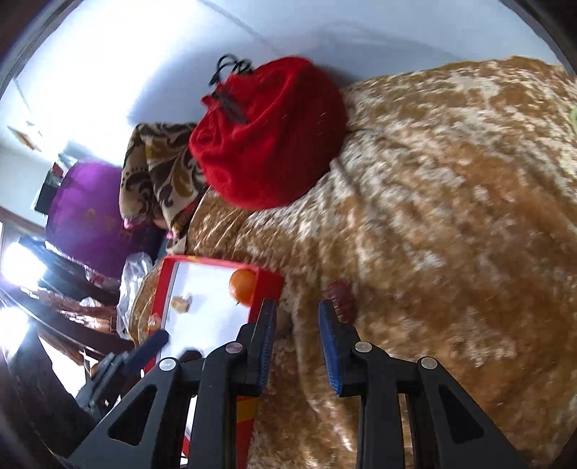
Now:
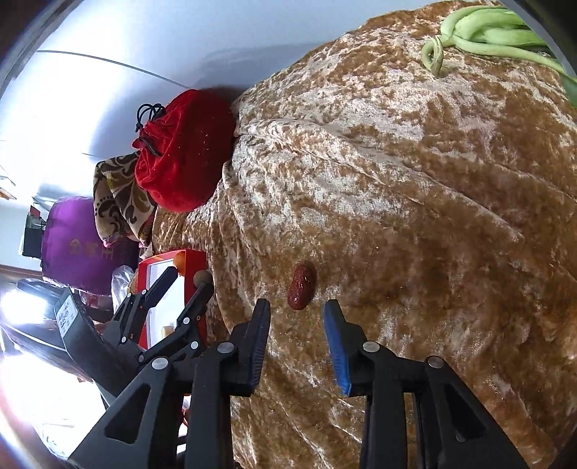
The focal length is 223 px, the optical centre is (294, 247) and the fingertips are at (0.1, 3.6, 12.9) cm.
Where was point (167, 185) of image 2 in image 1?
[251, 165]
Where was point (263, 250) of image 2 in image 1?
[405, 300]
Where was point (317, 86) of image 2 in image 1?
[475, 106]
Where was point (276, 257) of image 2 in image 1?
[426, 312]
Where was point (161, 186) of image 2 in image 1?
[237, 165]
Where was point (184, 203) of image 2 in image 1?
[260, 197]
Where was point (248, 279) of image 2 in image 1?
[365, 331]
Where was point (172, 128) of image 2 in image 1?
[273, 91]
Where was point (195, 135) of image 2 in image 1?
[309, 109]
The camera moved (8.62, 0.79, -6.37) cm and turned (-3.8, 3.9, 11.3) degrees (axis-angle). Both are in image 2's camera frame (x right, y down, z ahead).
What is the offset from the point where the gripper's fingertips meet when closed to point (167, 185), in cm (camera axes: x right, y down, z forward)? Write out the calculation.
In image 1: (251, 165)
Lens distortion: too large to triangulate
Depth by eye ≈ 21.8 cm
Right of the camera ≈ -14.6 cm
Down from the camera ≈ -7.2 cm
Offset = (right, down, depth) - fingertips = (-14.6, -7.2, 21.8) - (0.1, 3.6, 12.9) = (-14.7, -10.8, 8.9) cm
Between the fingers? no
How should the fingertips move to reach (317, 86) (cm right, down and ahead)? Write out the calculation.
In image 1: (475, 106)
Lens distortion: too large to triangulate
Depth by eye ≈ 16.1 cm
Right of the camera ≈ 2.0 cm
Down from the camera ≈ -14.5 cm
Offset = (right, down, depth) - fingertips = (2.0, -14.5, 16.1) - (0.1, 3.6, 12.9) = (1.9, -18.1, 3.2) cm
Between the fingers? no
